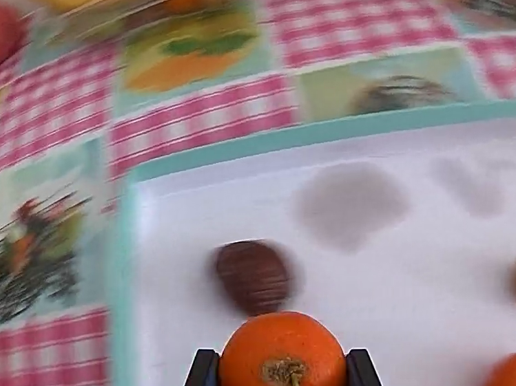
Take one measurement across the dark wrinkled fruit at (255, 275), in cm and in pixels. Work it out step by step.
Physical size ≈ 2.9 cm
Endpoints: (225, 290), (284, 261)
Apparent size = √((284 - 225)² + (290 - 261)²) = 66 px
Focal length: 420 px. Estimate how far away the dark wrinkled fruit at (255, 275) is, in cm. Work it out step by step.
Depth = focal length · physical size / apparent size = 420 · 2.9 / 66 = 18.5 cm
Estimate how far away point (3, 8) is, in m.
0.31
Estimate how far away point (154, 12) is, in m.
0.30
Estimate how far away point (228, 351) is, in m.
0.11
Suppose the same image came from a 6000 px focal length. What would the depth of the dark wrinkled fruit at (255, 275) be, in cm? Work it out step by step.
Depth = focal length · physical size / apparent size = 6000 · 2.9 / 66 = 263.6 cm
